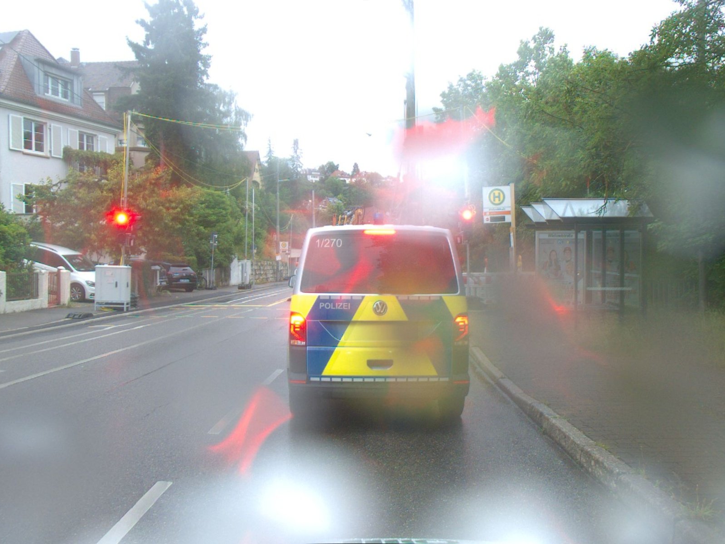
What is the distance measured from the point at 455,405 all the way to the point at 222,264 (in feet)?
124

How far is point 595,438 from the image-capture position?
6134mm

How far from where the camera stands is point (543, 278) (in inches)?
753

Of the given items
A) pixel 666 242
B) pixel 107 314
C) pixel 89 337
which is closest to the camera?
pixel 89 337

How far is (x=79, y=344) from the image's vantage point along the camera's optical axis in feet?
45.9

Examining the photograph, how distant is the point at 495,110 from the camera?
34.2 metres

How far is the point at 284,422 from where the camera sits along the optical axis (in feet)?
22.8

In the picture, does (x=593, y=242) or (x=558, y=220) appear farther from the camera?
(x=593, y=242)

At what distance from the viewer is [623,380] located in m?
9.41

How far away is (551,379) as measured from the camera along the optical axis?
980cm

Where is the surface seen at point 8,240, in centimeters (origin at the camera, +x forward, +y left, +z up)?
(2066, 1000, 85)

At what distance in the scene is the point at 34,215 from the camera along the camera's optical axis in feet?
108

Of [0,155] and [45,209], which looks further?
[0,155]

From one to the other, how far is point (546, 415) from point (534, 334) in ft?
25.9

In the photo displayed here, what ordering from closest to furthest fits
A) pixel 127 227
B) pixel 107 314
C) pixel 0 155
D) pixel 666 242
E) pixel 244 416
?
pixel 244 416, pixel 666 242, pixel 107 314, pixel 127 227, pixel 0 155

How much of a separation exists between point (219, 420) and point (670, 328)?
8.37 metres

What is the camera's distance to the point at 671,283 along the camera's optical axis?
885 inches

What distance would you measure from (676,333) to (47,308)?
17.7 m

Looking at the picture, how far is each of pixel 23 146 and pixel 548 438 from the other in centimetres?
3362

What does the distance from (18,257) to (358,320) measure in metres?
17.3

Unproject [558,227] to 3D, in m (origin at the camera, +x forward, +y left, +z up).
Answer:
(19.02, -5.09, 1.11)

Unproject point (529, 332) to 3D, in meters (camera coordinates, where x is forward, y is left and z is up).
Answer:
(15.83, -3.62, -1.24)

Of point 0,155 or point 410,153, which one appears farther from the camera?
point 410,153
